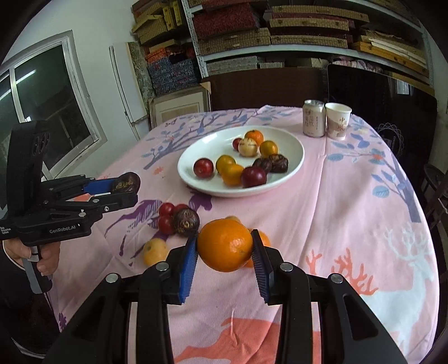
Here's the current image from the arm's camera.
The paper cup at pixel (338,112): which way does the dark fruit at pixel (252,176) have to move to get there, right or left? right
On the screen, which way vertically is the white plate at pixel (217,144) from the orange at pixel (224,240)? Up or down? up
The paper cup at pixel (338,112) is fixed in place; which horizontal direction should the orange at pixel (224,240) be shifted to reach it? right
Looking at the gripper camera image, is the dark fruit at pixel (252,176) narrower than 4 in? Yes.
Measured from the orange at pixel (224,240), is the dark fruit at pixel (252,176) up or down in the camera frame? up
left or right: which way does the white plate at pixel (217,144) go to reach the drink can at pixel (313,111)? right
